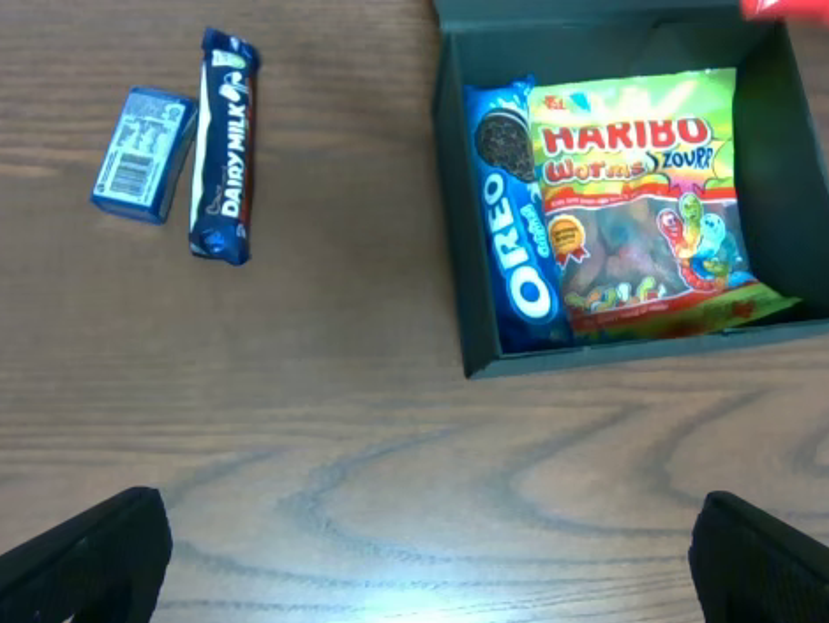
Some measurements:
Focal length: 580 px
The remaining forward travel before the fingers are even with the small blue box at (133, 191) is 25.9 cm.
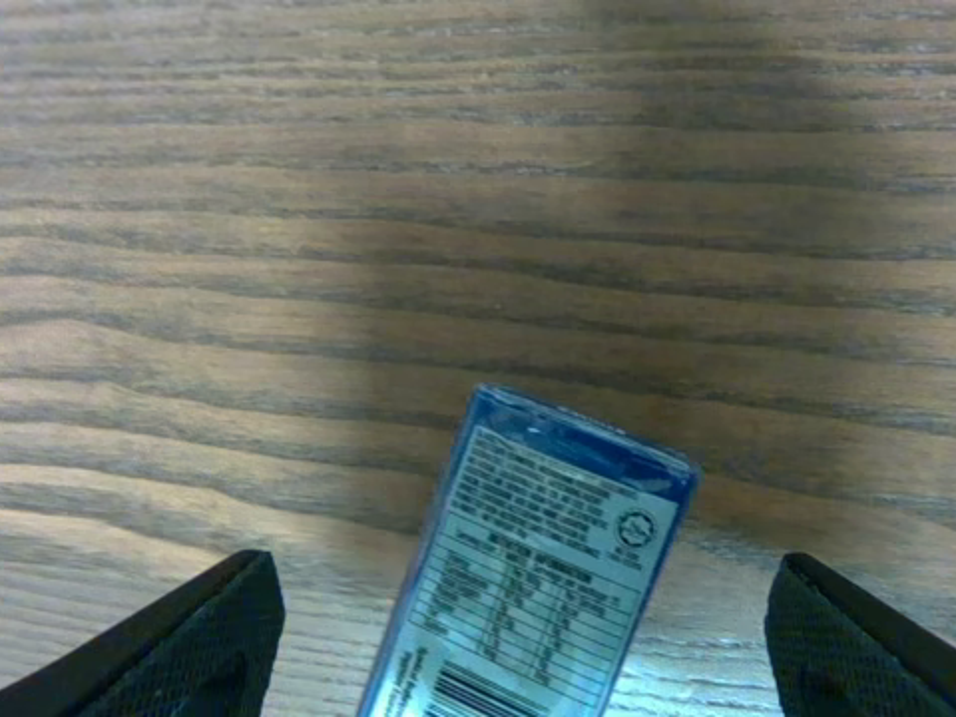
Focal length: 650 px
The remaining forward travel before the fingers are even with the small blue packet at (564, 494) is 1.1 cm.
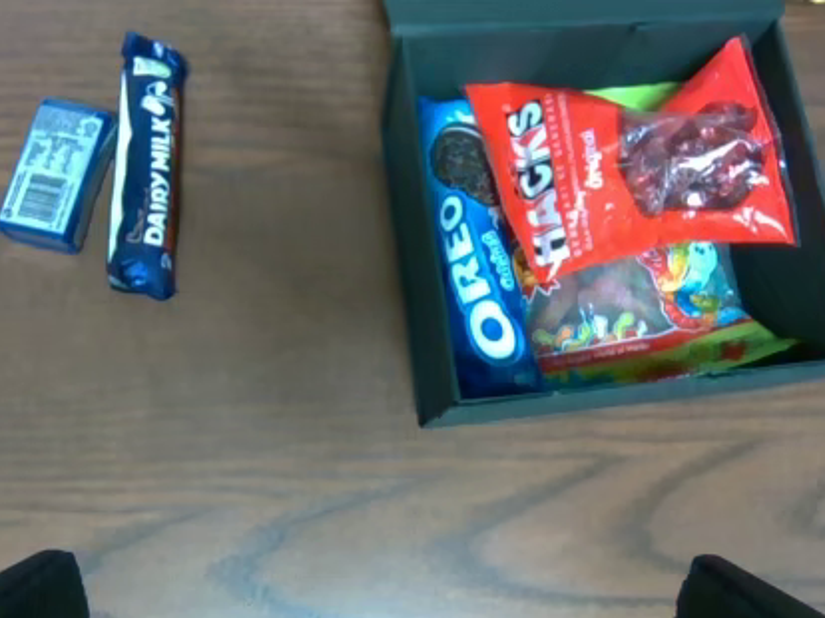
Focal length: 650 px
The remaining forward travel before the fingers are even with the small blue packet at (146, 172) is 27.6 cm.
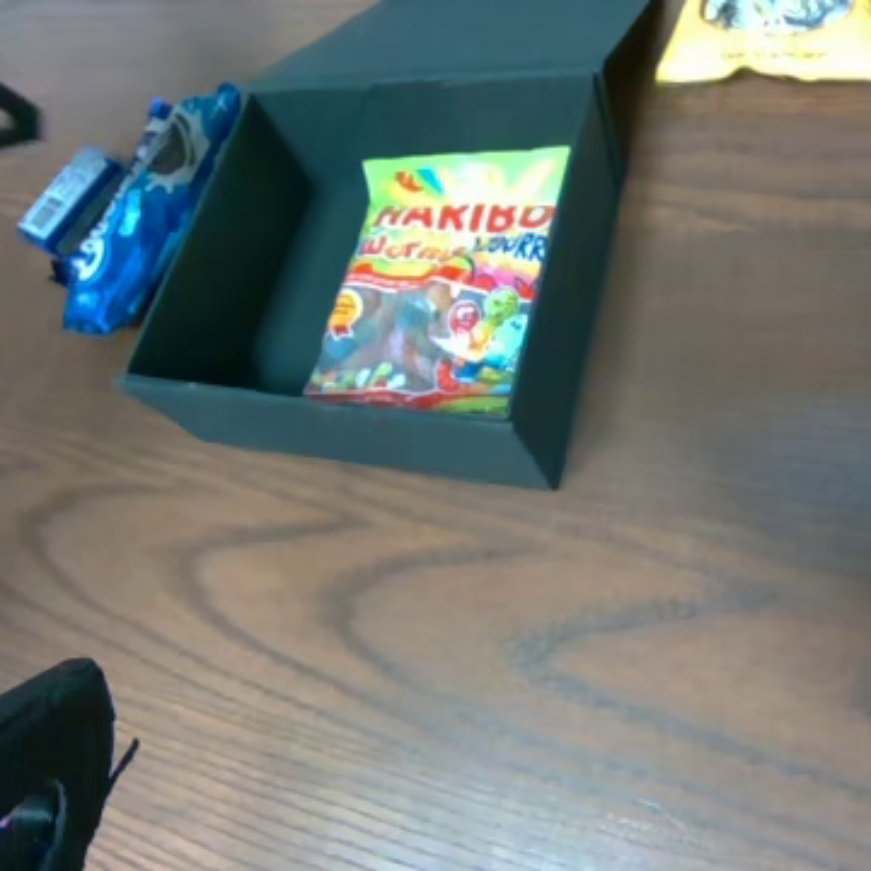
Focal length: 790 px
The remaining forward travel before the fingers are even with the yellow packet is 38.8 cm.
